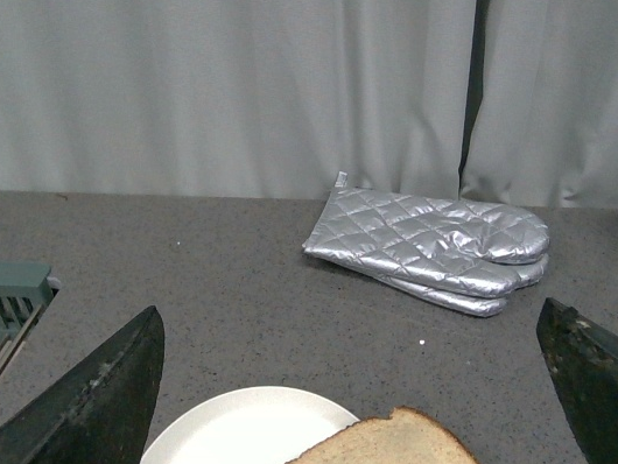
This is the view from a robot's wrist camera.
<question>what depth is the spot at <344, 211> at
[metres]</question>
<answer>0.560 m</answer>
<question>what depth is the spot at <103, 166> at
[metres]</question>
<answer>0.634 m</answer>
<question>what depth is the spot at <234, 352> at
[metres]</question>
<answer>0.425 m</answer>
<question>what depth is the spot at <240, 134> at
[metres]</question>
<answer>0.602 m</answer>
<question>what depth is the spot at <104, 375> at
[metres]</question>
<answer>0.075 m</answer>
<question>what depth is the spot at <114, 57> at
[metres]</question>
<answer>0.552 m</answer>
